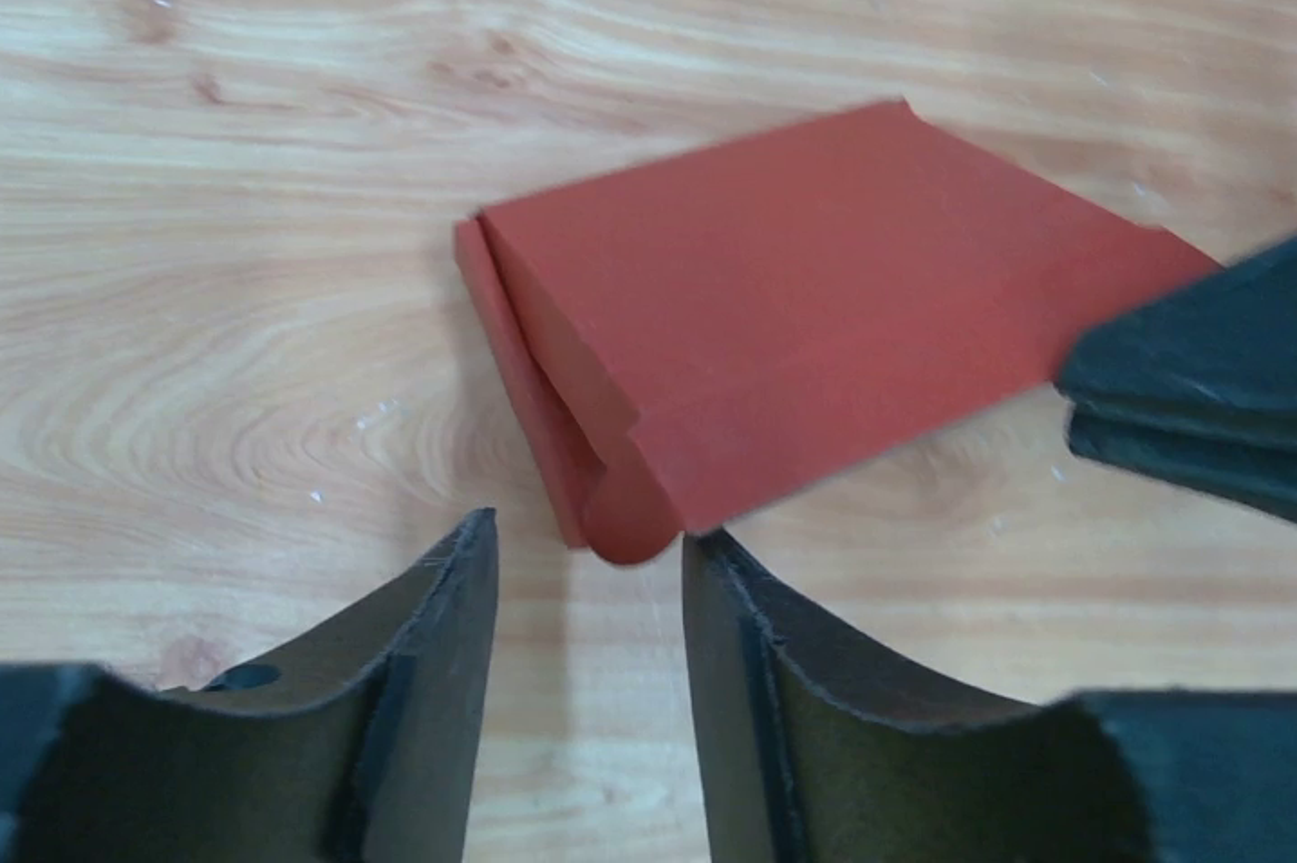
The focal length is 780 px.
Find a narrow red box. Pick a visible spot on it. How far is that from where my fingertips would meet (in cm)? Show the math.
Where the fingertips would meet: at (588, 528), depth ≈ 14.9 cm
Narrow red box: at (770, 298), depth ≈ 14.6 cm
Forward = object depth - fingertip depth = 14.6 - 14.9 = -0.3 cm
Right of the fingertips ≈ 3.4 cm
Down from the fingertips ≈ -4.3 cm
Distance = √(forward² + right² + down²) = √((-0.3)² + 3.4² + (-4.3)²) = 5.5 cm
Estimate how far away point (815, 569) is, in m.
0.210
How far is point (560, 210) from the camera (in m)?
0.180
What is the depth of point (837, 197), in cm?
17.2
